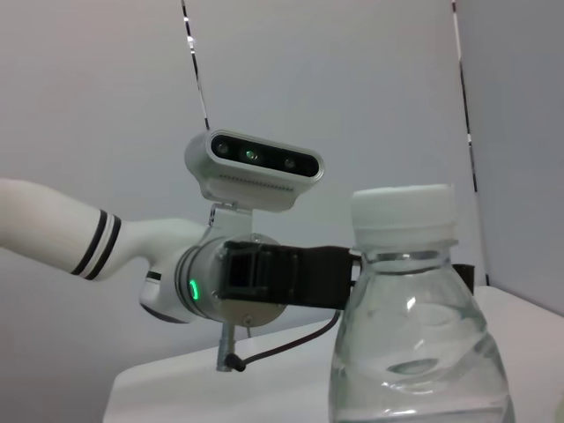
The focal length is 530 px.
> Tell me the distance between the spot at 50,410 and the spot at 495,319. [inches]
25.5
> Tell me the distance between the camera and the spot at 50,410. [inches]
31.0
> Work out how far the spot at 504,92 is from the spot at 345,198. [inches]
10.7
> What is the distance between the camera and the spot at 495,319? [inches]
28.9
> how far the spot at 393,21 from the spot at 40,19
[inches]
19.8
